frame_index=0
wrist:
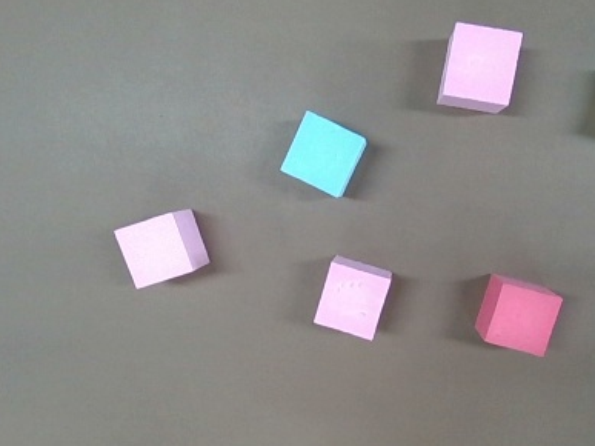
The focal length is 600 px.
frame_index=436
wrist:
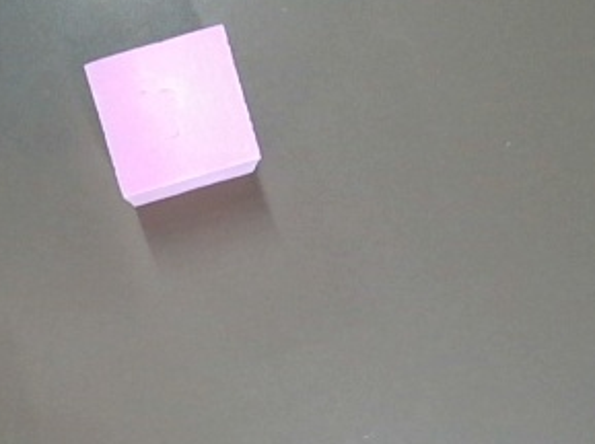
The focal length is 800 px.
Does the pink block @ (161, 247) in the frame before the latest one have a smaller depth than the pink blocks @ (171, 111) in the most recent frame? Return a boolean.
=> False
